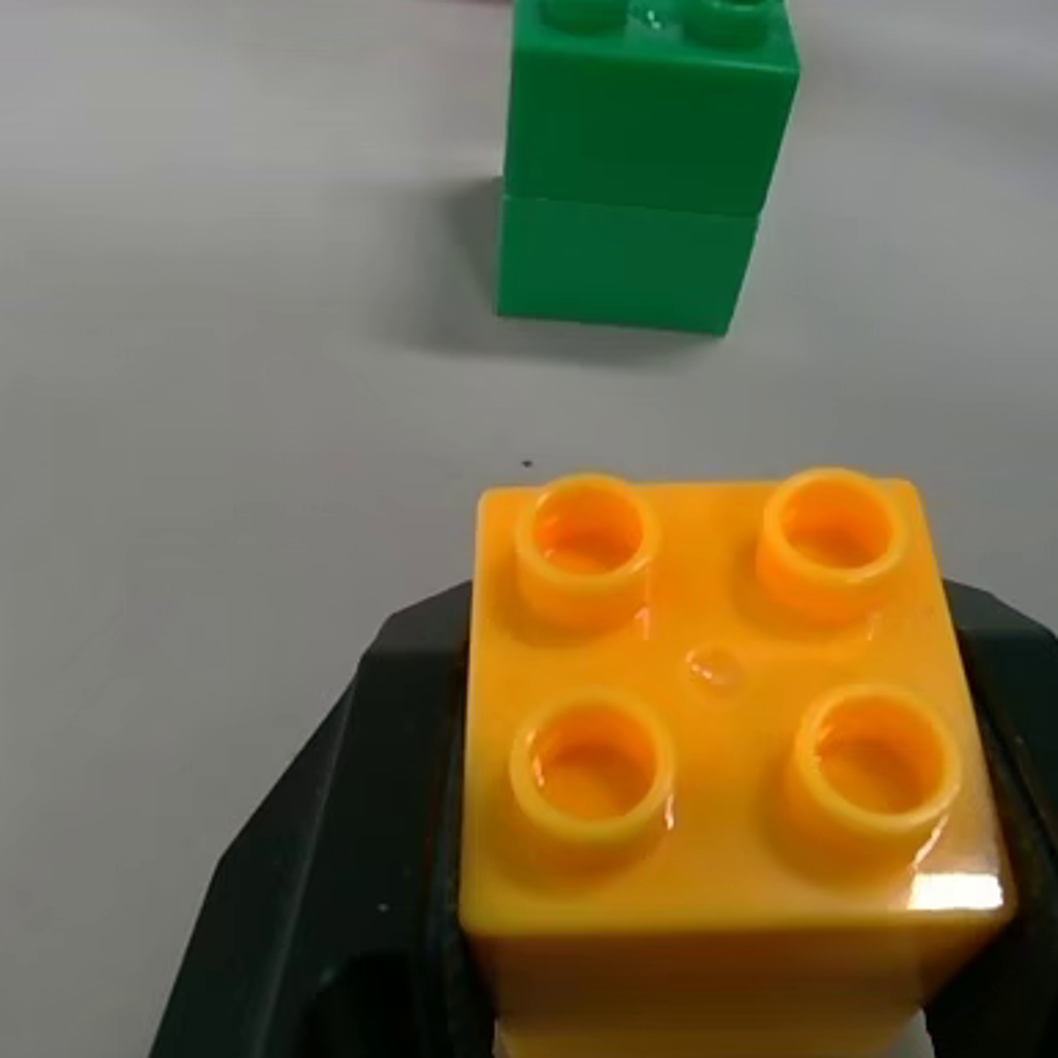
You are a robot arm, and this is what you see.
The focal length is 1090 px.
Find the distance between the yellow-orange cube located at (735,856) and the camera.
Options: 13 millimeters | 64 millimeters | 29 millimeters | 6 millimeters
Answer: 64 millimeters
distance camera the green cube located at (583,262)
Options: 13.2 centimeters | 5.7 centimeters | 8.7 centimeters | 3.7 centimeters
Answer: 13.2 centimeters
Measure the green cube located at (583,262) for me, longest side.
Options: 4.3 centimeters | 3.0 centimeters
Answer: 3.0 centimeters
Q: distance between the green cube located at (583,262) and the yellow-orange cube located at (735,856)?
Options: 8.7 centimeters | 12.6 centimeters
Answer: 8.7 centimeters
